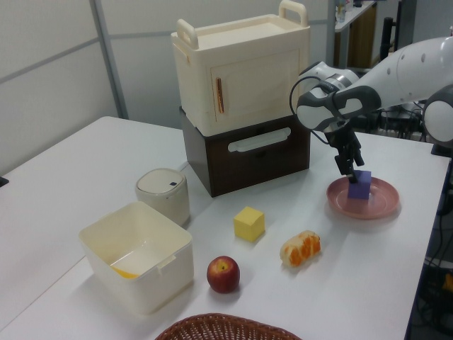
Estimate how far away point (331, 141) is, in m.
1.192
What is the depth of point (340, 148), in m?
1.188
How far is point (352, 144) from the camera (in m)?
1.219
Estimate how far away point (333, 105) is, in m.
0.954
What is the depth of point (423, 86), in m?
0.780
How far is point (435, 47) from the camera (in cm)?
74.9
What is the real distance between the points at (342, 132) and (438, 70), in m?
0.434
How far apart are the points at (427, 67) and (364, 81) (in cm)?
14.3
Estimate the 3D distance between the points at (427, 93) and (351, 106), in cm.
16.2
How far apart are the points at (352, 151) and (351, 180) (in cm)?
8.1
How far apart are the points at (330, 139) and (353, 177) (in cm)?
12.4
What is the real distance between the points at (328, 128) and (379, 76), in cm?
31.8
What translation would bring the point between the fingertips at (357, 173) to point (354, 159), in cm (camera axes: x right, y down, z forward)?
0.0, -4.4, 2.7
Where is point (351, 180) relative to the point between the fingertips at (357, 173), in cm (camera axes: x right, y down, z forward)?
-3.1, 1.9, -4.3
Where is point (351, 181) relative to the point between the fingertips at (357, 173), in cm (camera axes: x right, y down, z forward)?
-3.1, 2.1, -4.3
